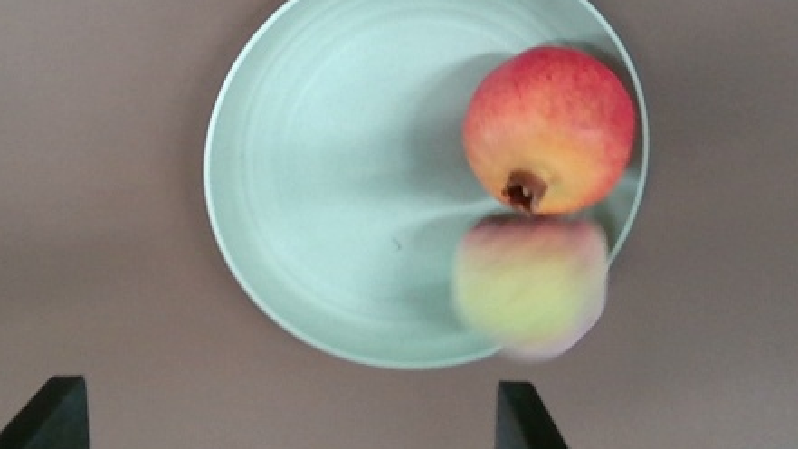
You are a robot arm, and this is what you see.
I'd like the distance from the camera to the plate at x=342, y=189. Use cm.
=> 37.5 cm
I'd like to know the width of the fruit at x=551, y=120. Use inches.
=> 3.0 in
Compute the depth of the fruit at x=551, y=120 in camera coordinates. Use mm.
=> 299 mm
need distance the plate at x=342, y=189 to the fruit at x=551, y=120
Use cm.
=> 12.2 cm
